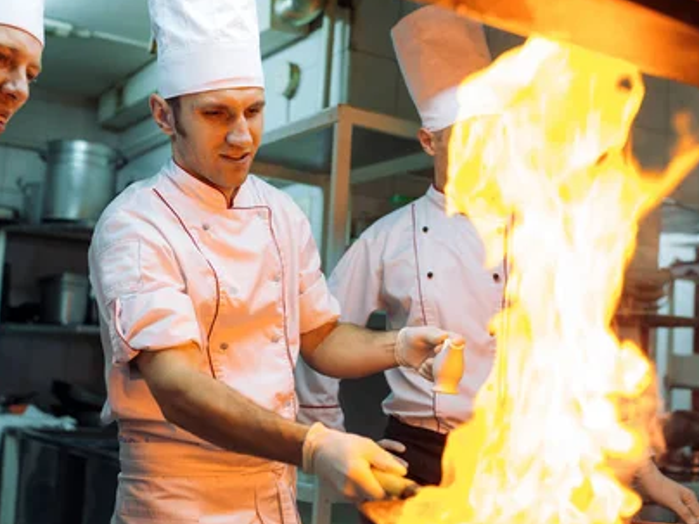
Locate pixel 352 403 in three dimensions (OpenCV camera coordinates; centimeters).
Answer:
(1, 52, 311)

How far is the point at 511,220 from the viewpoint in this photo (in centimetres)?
243

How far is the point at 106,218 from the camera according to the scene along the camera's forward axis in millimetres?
1805

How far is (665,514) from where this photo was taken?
2.78 metres

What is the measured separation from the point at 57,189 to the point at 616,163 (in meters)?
3.54

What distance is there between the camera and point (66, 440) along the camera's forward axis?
3795 mm

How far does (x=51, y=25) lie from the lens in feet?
14.4

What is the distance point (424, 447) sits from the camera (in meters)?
2.37

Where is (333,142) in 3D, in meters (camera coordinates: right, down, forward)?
(-0.06, -0.40, 2.90)

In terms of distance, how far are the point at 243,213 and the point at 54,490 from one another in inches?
97.4

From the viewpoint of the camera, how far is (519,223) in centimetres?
222

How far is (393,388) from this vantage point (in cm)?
246

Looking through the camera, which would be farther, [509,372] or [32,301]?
[32,301]

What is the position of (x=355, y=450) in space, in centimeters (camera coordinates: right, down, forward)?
(1, 29, 128)

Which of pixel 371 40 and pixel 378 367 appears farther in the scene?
pixel 371 40

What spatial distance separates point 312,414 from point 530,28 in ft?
5.25

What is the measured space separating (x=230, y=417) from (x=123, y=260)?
1.47 feet

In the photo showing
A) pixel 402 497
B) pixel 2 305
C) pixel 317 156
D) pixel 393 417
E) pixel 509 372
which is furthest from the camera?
pixel 2 305

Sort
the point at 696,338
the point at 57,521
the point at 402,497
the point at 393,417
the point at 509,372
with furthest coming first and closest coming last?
the point at 696,338 > the point at 57,521 > the point at 393,417 > the point at 509,372 > the point at 402,497

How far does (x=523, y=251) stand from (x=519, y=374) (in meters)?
0.37

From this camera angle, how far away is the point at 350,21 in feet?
11.3

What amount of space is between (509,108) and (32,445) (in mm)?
3036

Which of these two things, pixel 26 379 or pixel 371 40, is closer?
pixel 371 40
